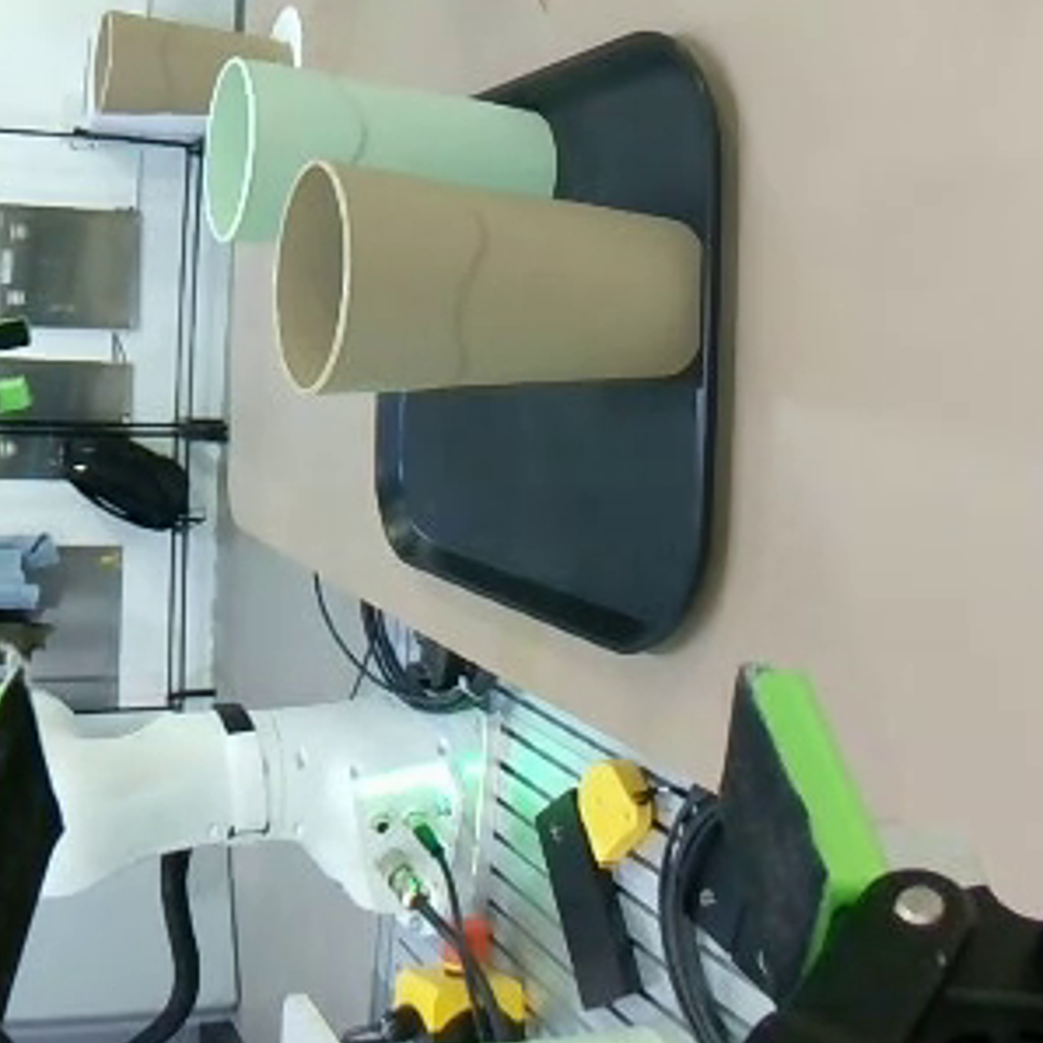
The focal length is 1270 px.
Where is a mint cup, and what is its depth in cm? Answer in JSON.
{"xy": [278, 117], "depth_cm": 54.5}
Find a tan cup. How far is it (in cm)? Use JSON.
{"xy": [411, 281], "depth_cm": 43.2}
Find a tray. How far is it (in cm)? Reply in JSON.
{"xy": [558, 502], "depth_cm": 60.2}
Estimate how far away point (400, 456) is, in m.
0.780
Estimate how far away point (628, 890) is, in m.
0.780
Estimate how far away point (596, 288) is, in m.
0.466
